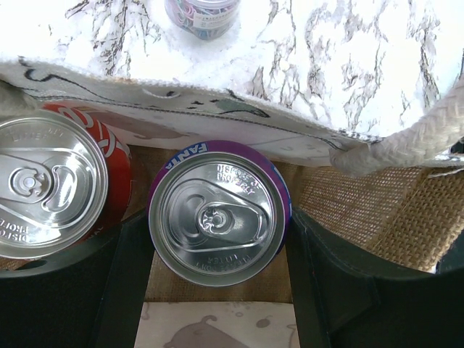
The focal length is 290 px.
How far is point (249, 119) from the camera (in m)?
0.099
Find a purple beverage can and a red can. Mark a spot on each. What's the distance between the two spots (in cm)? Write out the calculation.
Purple beverage can: at (220, 208), depth ≈ 11.5 cm
Red can: at (117, 152), depth ≈ 11.8 cm
Offset across the image ≈ 4.9 cm
Depth offset = 11.8 - 11.5 = 0.3 cm
Total distance = sqrt(offset across the image^2 + depth offset^2) = sqrt(4.9^2 + 0.3^2) = 4.9 cm
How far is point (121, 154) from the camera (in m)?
0.121
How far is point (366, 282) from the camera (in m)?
0.054
